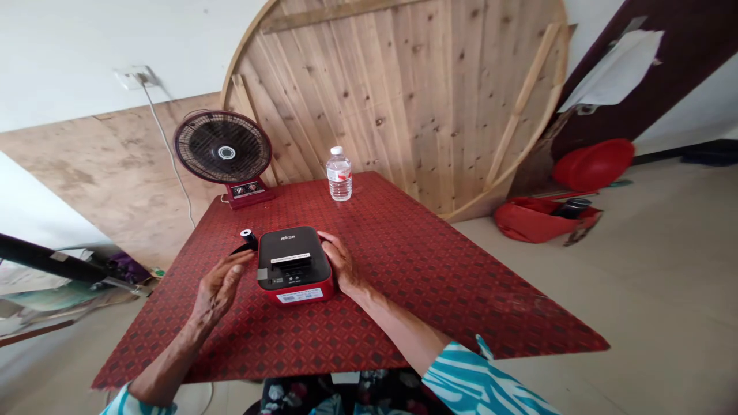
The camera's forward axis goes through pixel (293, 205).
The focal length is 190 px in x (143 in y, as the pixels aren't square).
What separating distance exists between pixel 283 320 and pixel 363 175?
0.717 m

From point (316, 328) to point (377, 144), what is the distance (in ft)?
3.232

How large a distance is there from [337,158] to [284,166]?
1.432 ft

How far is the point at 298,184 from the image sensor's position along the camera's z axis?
0.826m

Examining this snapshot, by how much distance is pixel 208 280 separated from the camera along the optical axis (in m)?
0.233

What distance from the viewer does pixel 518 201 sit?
1.380 meters

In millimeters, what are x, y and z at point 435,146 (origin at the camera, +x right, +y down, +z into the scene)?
(774, -425, 1008)

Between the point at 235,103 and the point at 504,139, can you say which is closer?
the point at 235,103

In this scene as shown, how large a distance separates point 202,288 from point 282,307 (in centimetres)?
18.3

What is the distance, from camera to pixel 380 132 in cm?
88.6

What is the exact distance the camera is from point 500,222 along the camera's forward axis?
1.558m

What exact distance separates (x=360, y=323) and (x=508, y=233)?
2.010 meters

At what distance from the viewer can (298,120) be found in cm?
79.0

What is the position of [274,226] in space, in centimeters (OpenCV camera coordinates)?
(-6.0, 8.8, 58.4)

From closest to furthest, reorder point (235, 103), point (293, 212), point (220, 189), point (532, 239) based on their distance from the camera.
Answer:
1. point (293, 212)
2. point (235, 103)
3. point (220, 189)
4. point (532, 239)

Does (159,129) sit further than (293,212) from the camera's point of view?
Yes

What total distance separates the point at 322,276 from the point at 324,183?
1.882 ft

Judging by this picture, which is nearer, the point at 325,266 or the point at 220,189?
the point at 325,266

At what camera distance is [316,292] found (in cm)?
31.2

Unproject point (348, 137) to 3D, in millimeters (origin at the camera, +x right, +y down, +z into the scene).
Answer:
(262, -425, 874)

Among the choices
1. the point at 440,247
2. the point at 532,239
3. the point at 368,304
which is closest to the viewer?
the point at 368,304

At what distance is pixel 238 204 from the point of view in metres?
0.744

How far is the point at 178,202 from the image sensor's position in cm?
106.6
